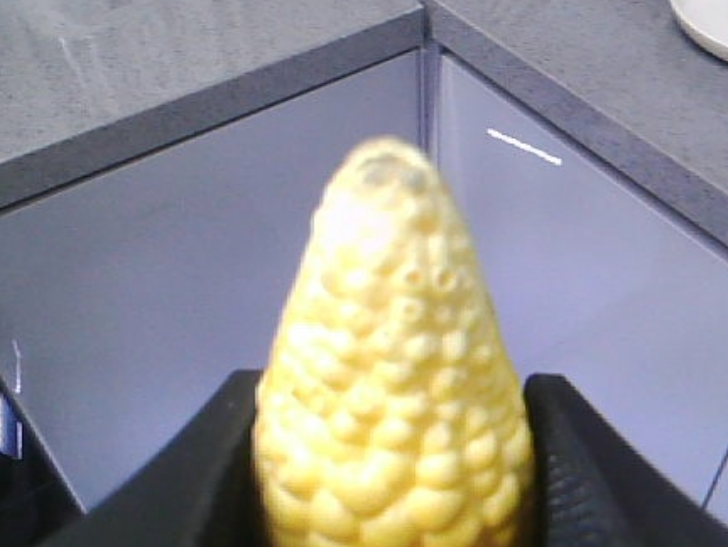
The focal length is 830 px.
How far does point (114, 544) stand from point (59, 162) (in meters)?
0.624

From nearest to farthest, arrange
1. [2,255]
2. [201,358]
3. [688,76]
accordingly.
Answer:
[688,76] < [2,255] < [201,358]

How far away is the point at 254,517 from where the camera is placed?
10.3 cm

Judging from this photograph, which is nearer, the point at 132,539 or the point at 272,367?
the point at 132,539

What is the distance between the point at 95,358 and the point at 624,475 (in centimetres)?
78.8

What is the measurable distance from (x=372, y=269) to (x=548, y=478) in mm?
36

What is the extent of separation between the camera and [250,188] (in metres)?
0.785

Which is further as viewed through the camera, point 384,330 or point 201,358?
point 201,358

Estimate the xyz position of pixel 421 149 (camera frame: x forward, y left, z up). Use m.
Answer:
(0.863, -0.060, 0.130)

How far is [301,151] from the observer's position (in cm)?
79.1

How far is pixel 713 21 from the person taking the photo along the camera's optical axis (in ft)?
2.217

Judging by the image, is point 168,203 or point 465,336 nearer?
point 465,336

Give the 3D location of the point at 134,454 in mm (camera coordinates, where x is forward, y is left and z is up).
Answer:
(951, 252, -199)

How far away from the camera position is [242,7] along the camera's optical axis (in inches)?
29.99

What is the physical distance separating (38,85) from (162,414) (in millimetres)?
393

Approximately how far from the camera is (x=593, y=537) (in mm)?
85

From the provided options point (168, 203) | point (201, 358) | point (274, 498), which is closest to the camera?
point (274, 498)

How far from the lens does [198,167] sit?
28.92 inches

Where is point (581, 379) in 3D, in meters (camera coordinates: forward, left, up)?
(0.835, -0.218, -0.106)

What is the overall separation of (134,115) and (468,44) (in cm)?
29.5

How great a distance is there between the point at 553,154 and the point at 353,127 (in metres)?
0.205

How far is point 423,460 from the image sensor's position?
0.304ft

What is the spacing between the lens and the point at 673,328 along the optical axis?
0.673m
